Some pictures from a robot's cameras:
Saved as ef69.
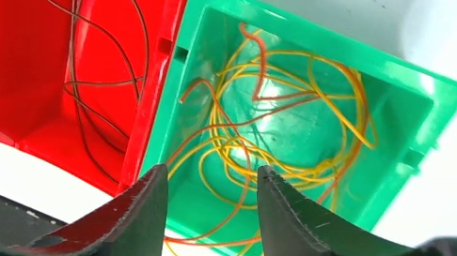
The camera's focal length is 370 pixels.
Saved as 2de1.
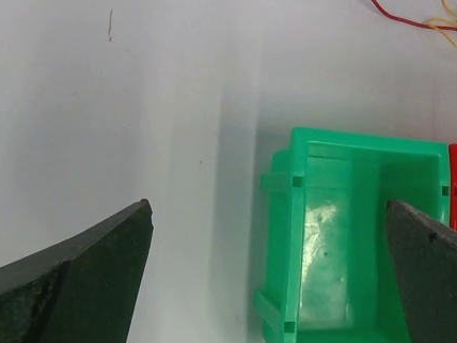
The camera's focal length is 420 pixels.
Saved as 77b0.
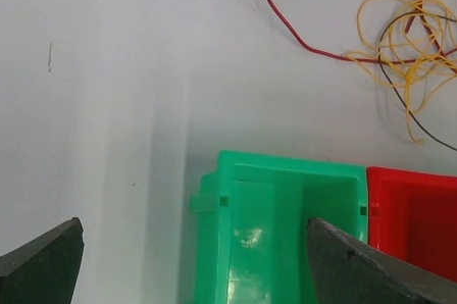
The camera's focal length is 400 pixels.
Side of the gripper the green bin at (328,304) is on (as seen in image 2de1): right
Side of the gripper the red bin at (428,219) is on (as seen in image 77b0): right
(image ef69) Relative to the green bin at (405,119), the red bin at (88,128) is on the left in the image.
